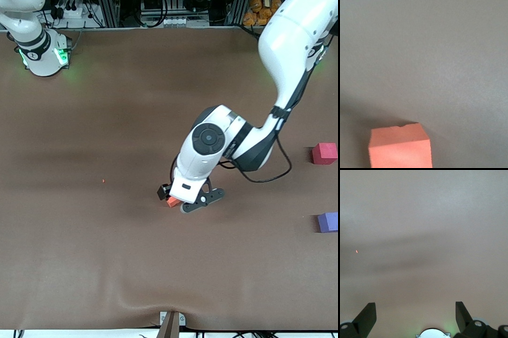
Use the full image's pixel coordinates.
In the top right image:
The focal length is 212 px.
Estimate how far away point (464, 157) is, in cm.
28.8
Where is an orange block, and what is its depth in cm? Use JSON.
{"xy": [401, 160], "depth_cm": 21.1}
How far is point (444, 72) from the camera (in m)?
0.262
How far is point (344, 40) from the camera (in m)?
0.237
